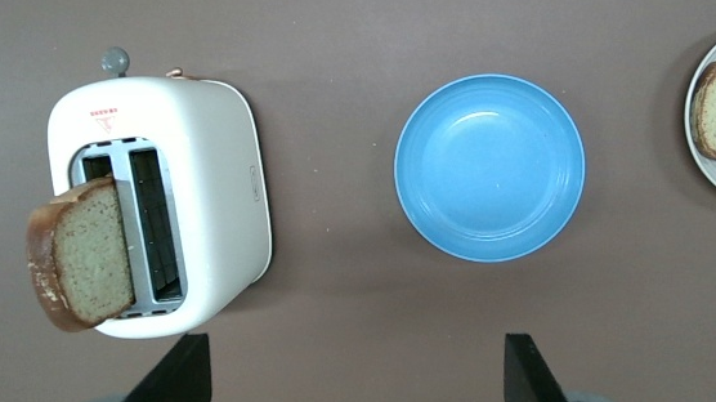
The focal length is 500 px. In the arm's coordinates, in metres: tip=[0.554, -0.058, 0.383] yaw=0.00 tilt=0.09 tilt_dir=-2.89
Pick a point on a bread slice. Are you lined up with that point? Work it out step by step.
Bread slice: pixel (75, 242)
Where the gripper would land: (411, 173)
Gap right in the image ≈ -0.236 m
Gap up in the image ≈ -0.019 m
Image right, in the arm's axes = (cos(yaw), sin(yaw)) = (cos(0.00), sin(0.00)) = (1.000, 0.000)
Image up, in the arm's axes = (-sin(yaw), cos(yaw)) = (0.000, 1.000)
Move = gap right * image right + gap up * image up = -0.236 * (1.000, 0.000) + (-0.019) * (0.000, 1.000) = (-0.236, -0.019) m
Goal = tip + move = (0.554, -0.058) + (-0.236, -0.019) = (0.318, -0.077) m
Length of the move = sqrt((-0.236)^2 + (-0.019)^2) = 0.237 m
Lined up (within 0.02 m)? 0.237 >= 0.02, so no
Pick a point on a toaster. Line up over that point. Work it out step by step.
Toaster: pixel (173, 135)
Where the gripper would land: (411, 173)
Gap right in the image ≈ -0.186 m
Gap up in the image ≈ 0.054 m
Image right, in the arm's axes = (cos(yaw), sin(yaw)) = (cos(0.00), sin(0.00)) = (1.000, 0.000)
Image up, in the arm's axes = (-sin(yaw), cos(yaw)) = (0.000, 1.000)
Move = gap right * image right + gap up * image up = -0.186 * (1.000, 0.000) + 0.054 * (0.000, 1.000) = (-0.186, 0.054) m
Goal = tip + move = (0.554, -0.058) + (-0.186, 0.054) = (0.368, -0.004) m
Length of the move = sqrt((-0.186)^2 + 0.054^2) = 0.194 m
Lined up to begin with (within 0.02 m)? 0.194 >= 0.02, so no
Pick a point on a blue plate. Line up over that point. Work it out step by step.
Blue plate: pixel (491, 150)
Where the gripper would land: (411, 173)
Gap right in the image ≈ 0.085 m
Gap up in the image ≈ 0.024 m
Image right, in the arm's axes = (cos(yaw), sin(yaw)) = (cos(0.00), sin(0.00)) = (1.000, 0.000)
Image up, in the arm's axes = (-sin(yaw), cos(yaw)) = (0.000, 1.000)
Move = gap right * image right + gap up * image up = 0.085 * (1.000, 0.000) + 0.024 * (0.000, 1.000) = (0.085, 0.024) m
Goal = tip + move = (0.554, -0.058) + (0.085, 0.024) = (0.639, -0.034) m
Length of the move = sqrt(0.085^2 + 0.024^2) = 0.088 m
Lined up to begin with (within 0.02 m)? 0.088 >= 0.02, so no
